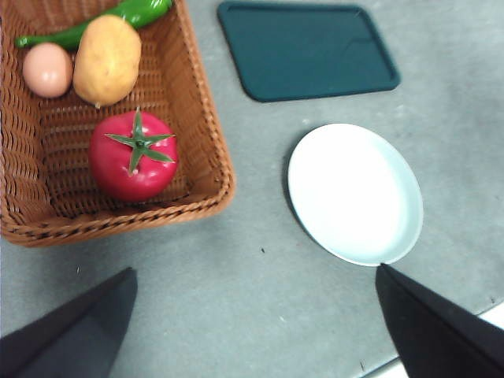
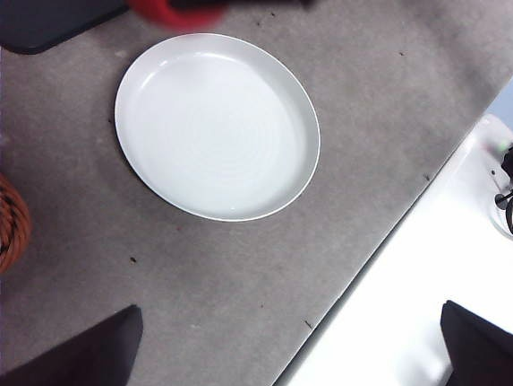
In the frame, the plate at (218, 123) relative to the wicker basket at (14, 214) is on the right.
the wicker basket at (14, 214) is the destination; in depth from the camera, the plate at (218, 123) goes closer
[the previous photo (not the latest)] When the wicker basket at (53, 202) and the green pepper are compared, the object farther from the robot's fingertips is the green pepper.
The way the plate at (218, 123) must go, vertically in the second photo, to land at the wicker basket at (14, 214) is down.
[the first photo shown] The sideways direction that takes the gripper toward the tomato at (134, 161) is left.
